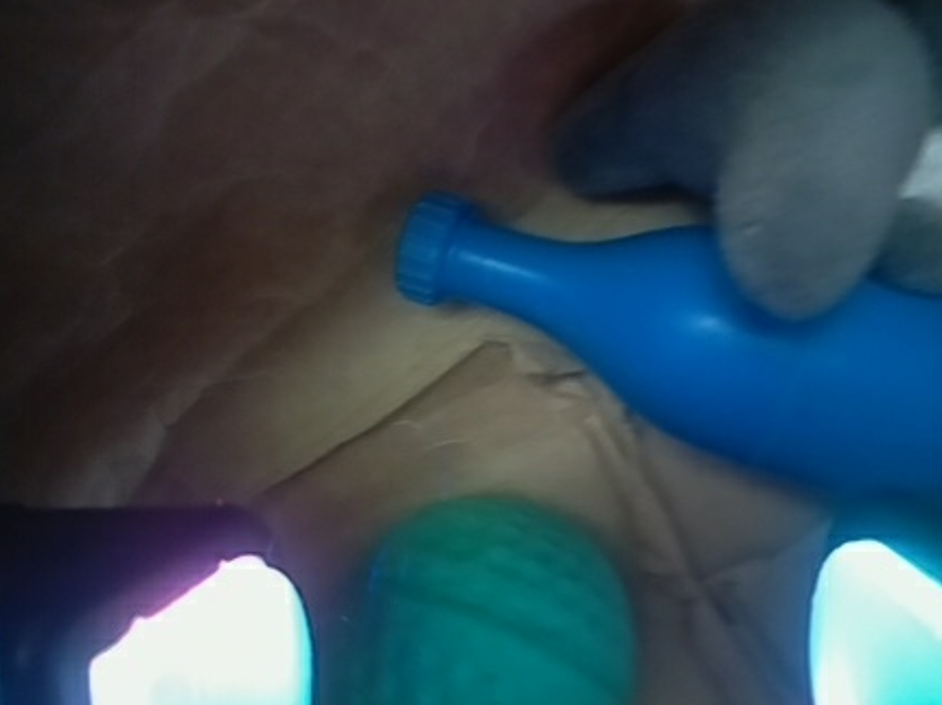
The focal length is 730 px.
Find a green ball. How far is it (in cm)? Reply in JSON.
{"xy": [489, 660], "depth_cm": 9.0}
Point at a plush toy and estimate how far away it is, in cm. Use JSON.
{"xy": [840, 114], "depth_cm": 7.9}
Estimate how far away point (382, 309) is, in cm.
12.5
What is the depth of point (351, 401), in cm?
12.7
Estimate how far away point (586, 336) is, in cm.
11.0
